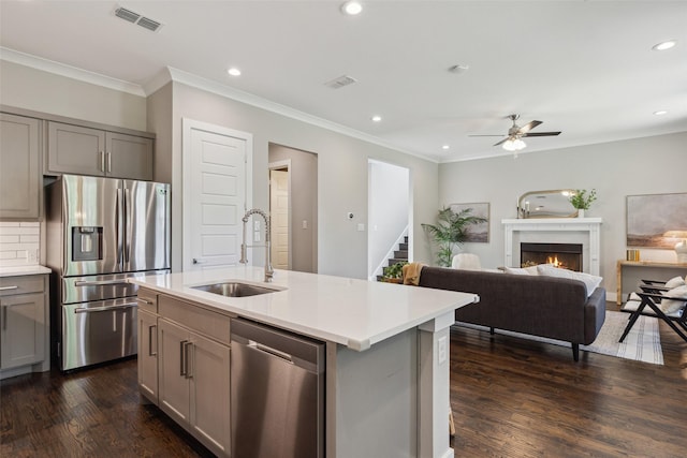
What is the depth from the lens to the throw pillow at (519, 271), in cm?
375.6
